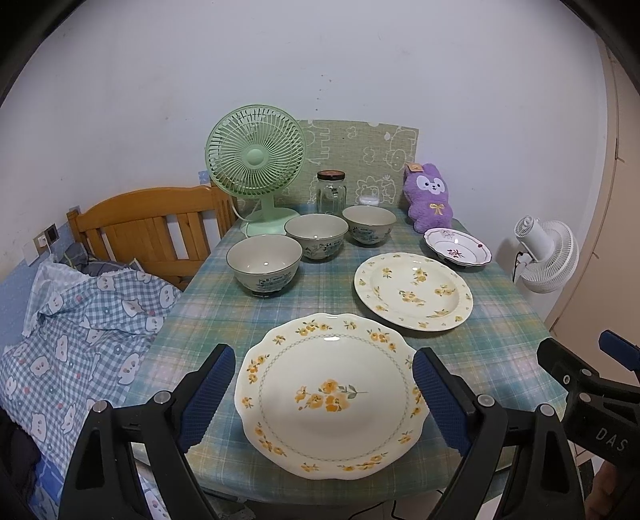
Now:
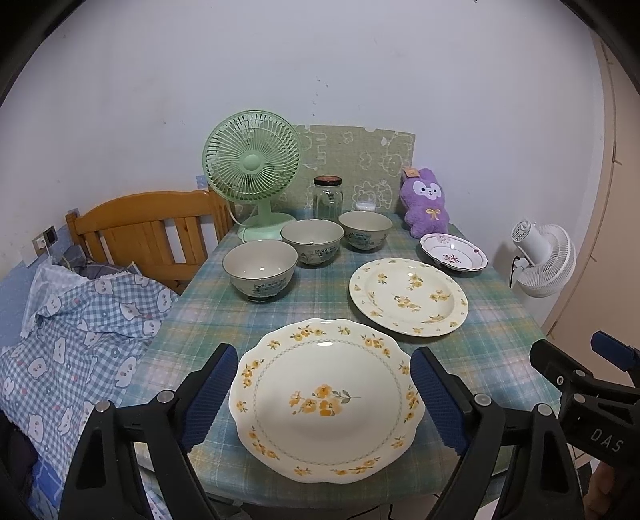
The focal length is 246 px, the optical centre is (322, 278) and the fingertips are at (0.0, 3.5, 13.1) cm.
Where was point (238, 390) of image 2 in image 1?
[244, 385]
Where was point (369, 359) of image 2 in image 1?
[375, 354]
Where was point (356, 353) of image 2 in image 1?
[362, 348]
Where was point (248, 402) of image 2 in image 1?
[254, 398]
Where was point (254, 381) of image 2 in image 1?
[259, 376]
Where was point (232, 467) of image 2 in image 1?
[238, 464]
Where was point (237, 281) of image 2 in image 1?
[241, 276]
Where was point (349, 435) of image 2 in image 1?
[356, 430]
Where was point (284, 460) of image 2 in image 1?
[291, 456]
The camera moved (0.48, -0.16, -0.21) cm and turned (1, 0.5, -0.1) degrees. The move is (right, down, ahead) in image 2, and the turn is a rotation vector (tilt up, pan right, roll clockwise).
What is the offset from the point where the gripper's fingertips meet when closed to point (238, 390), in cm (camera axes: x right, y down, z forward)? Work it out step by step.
In image 1: (244, 385)
Lens distortion: too large to triangulate
Estimated depth ≈ 23.9 cm
Right of the camera ≈ -9.2 cm
Down from the camera ≈ 12.2 cm
Offset = (right, down, depth) - fingertips = (-9.2, 12.2, 23.9) - (0.0, 3.5, 13.1) = (-9.2, 8.7, 10.8) cm
Between the fingers? no
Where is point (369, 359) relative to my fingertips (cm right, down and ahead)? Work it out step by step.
In image 1: (375, 354)
Lens distortion: small
Corrected for the turn = (375, 354) rotated by (-1, -0.5, 0.1) degrees = (373, 359)
Shift in x = 373 - 369 = 4 px, too small to triangulate
Estimated depth ≈ 29.9 cm
Right of the camera ≈ 6.0 cm
Down from the camera ≈ 10.4 cm
Offset = (right, down, depth) - fingertips = (6.0, 10.4, 29.9) - (0.0, 3.5, 13.1) = (6.0, 6.9, 16.8) cm
Between the fingers? no
